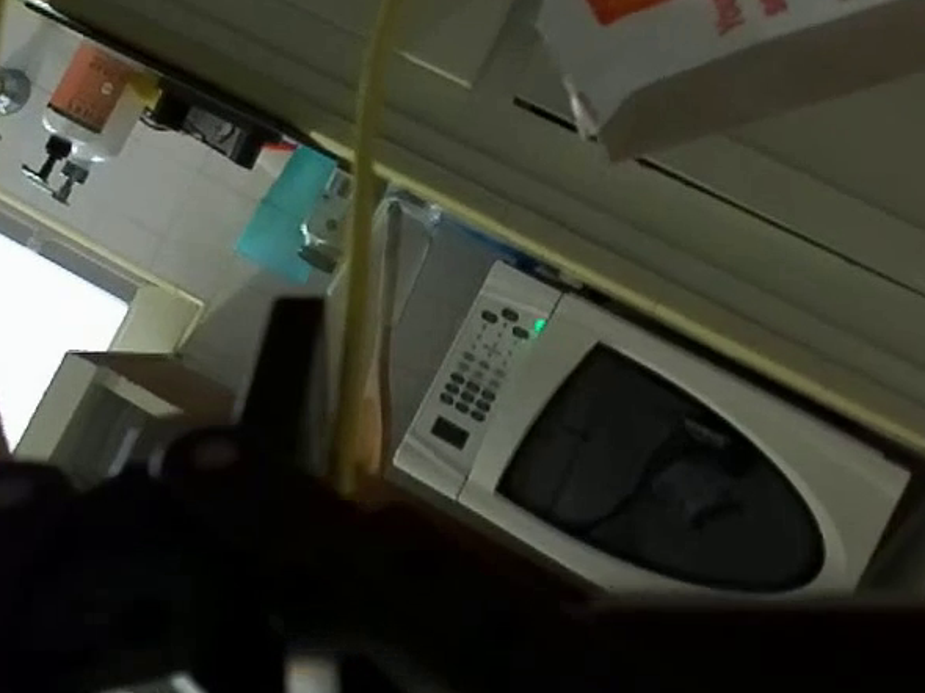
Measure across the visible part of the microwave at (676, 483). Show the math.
Physical size ≈ 45.6 cm
Opposite edges: (441, 365), (860, 575)
Size in pixels = √((860 - 441)² + (575 - 365)²) = 469 px
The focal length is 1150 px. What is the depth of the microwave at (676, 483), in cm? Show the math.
Distance = focal length · physical size / size in pixels = 1150 · 45.6 / 469 = 111.8 cm
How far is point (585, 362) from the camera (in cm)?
119.6
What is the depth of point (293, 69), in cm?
109.7
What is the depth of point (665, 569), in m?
1.139
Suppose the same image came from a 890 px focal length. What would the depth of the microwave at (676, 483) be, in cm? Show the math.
Distance = focal length · physical size / size in pixels = 890 · 45.6 / 469 = 86.5 cm
